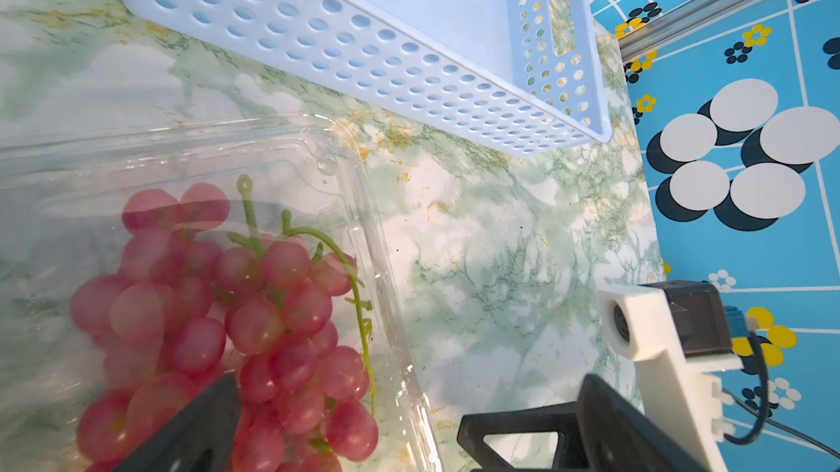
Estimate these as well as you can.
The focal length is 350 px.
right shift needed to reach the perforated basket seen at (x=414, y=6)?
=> yes
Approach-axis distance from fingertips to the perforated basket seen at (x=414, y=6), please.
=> 10.6 inches
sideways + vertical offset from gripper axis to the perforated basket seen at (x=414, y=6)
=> right: 0.4 inches / up: 3.6 inches
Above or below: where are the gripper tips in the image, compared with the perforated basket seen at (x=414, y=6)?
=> below
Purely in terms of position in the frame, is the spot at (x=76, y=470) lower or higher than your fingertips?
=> lower
